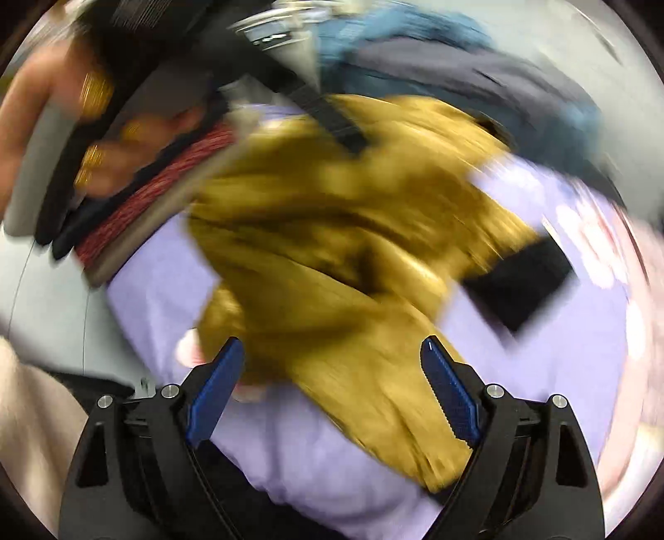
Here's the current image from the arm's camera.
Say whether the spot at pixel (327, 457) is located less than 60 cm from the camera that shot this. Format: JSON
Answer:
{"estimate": true}
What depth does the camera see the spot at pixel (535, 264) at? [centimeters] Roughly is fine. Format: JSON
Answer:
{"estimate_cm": 25}
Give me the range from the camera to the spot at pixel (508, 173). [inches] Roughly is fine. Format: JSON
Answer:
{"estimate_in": 15}
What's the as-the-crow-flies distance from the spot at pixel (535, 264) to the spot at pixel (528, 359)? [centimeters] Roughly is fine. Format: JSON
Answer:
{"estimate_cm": 13}
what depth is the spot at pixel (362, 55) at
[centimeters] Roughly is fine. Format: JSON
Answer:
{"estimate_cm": 98}
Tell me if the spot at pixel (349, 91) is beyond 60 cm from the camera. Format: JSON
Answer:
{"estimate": true}
